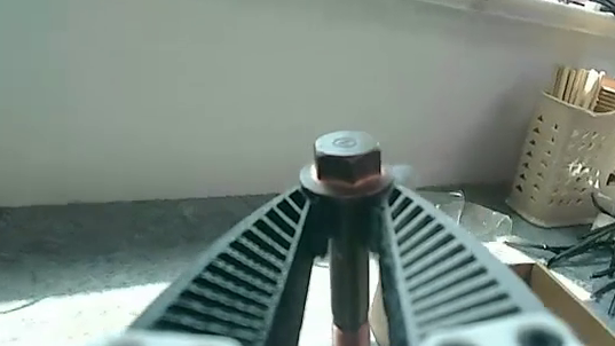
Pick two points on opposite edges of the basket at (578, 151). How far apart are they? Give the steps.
Actual size ≈ 14.8 cm
Edges: (560, 226), (594, 113)
Size in the image = √((594 − 560)² + (226 − 113)²) = 118 px
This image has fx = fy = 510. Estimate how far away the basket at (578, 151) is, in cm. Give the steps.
Distance = focal length × actual size ÷ size in the image = 510 × 14.8 ÷ 118 = 64.0 cm
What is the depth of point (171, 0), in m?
0.45
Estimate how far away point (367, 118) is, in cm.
59.2
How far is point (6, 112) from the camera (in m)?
0.43
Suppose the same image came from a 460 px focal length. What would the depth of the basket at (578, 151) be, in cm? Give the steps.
Distance = focal length × actual size ÷ size in the image = 460 × 14.8 ÷ 118 = 57.7 cm
